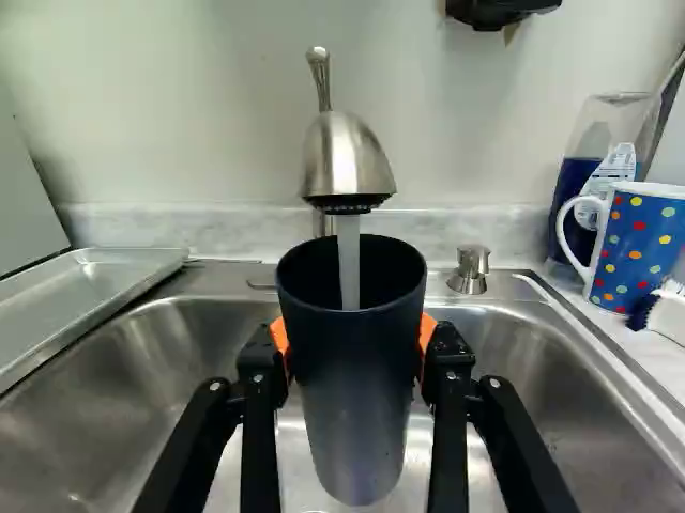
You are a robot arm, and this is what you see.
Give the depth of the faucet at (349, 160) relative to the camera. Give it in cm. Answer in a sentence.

Its depth is about 12.2 centimetres.

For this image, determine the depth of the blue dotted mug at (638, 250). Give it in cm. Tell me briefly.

Close to 27.4 centimetres.

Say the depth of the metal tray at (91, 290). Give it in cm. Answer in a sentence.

It's 38.5 centimetres away.

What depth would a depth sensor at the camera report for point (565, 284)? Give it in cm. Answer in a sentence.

It's roughly 36.1 centimetres from the lens.

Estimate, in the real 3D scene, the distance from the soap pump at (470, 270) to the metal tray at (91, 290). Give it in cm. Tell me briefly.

About 56.0 centimetres apart.

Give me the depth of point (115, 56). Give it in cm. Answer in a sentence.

Its depth is about 37.0 centimetres.

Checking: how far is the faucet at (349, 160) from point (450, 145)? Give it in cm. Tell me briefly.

Somewhere around 33.1 centimetres.

